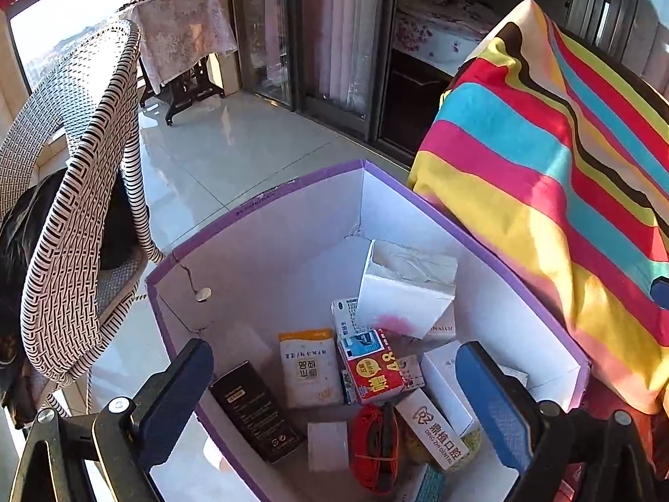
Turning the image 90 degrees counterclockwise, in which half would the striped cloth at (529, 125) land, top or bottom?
top
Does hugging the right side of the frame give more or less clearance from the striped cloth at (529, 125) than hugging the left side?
less
